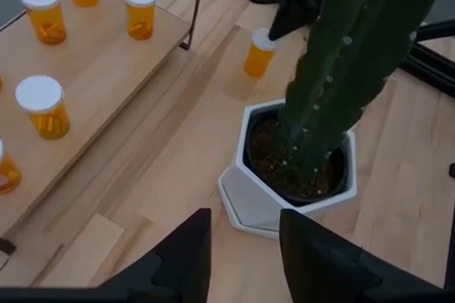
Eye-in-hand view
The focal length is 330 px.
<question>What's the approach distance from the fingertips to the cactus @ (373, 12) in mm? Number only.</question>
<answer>114</answer>
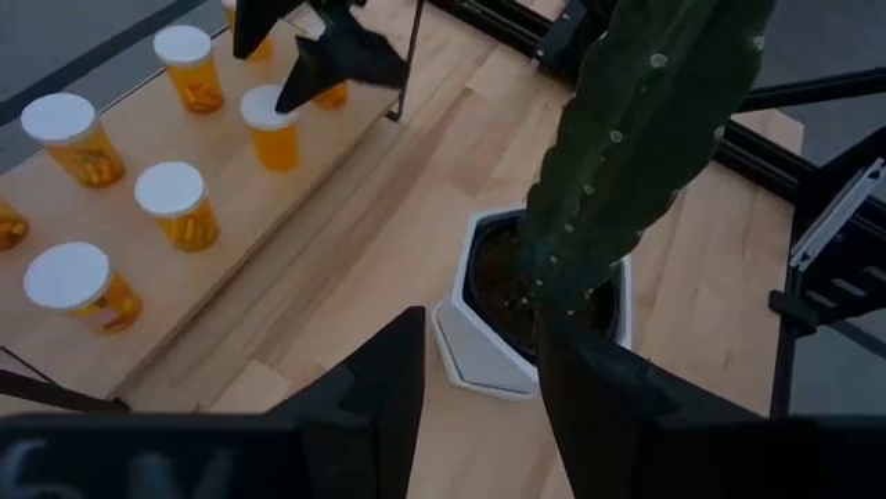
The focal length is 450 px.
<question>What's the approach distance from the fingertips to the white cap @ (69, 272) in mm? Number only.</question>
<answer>162</answer>
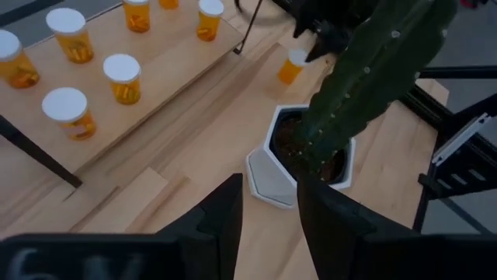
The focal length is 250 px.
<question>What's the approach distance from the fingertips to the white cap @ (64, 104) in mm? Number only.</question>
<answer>194</answer>
